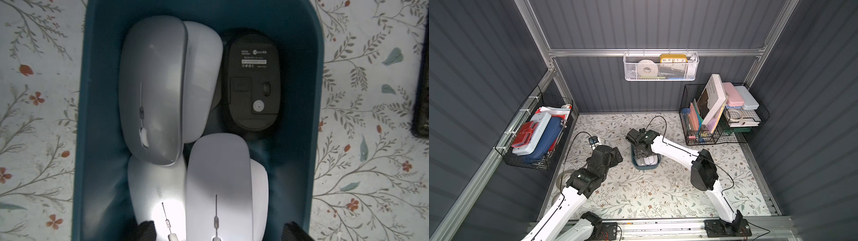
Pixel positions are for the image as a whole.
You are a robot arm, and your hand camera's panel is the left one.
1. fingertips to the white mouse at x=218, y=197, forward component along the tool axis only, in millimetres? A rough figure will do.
34 millimetres
